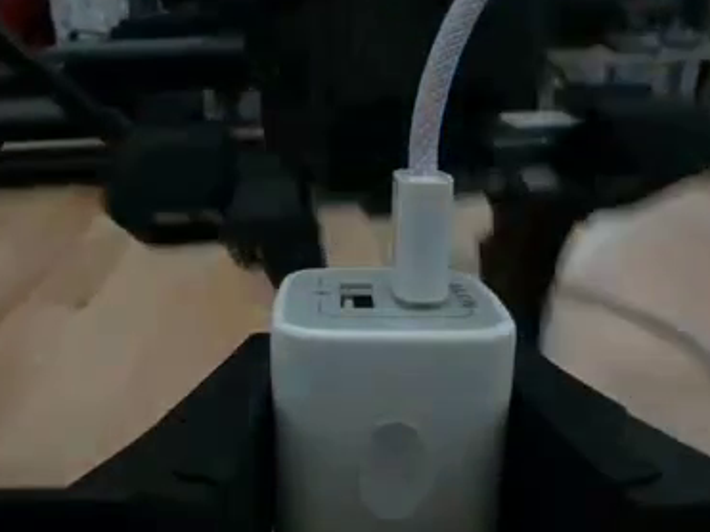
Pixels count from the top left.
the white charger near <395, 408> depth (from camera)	7.8 centimetres
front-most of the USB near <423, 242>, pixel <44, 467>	The USB near <423, 242>
